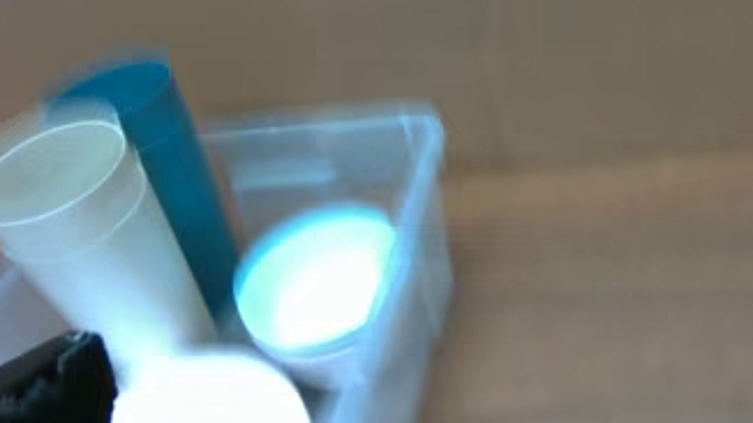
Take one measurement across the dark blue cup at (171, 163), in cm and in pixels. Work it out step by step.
Physical span: about 17.0 cm
Endpoints: (100, 68), (234, 247)
Span in pixels = sqrt((234 - 100)^2 + (247 - 68)^2) = 224 px
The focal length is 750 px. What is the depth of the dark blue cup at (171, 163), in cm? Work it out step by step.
Depth = focal length * physical span / span in pixels = 750 * 17.0 / 224 = 56.9 cm
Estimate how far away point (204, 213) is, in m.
0.559
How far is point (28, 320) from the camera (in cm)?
49.3
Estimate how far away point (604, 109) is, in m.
0.663
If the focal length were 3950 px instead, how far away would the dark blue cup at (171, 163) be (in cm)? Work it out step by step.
Depth = focal length * physical span / span in pixels = 3950 * 17.0 / 224 = 299.8 cm
